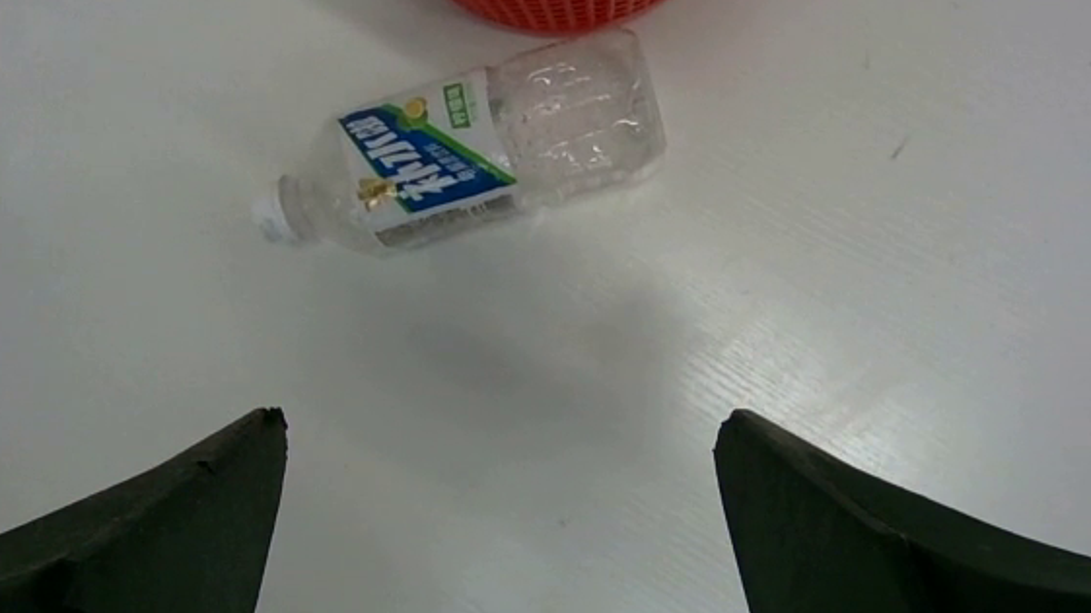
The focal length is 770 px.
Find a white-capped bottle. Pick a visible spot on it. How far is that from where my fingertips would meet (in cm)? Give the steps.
Where the fingertips would meet: at (499, 426), depth: about 14.9 cm
White-capped bottle: at (531, 131), depth: about 33.0 cm
Forward = object depth - fingertip depth = 33.0 - 14.9 = 18.1 cm
Right of the fingertips: about 1.0 cm
Down from the fingertips: about -10.1 cm
Distance = sqrt(forward^2 + right^2 + down^2) = sqrt(18.1^2 + 1.0^2 + (-10.1)^2) = 20.8 cm
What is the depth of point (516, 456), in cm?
39.3
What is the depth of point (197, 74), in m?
0.419
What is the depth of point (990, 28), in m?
0.360
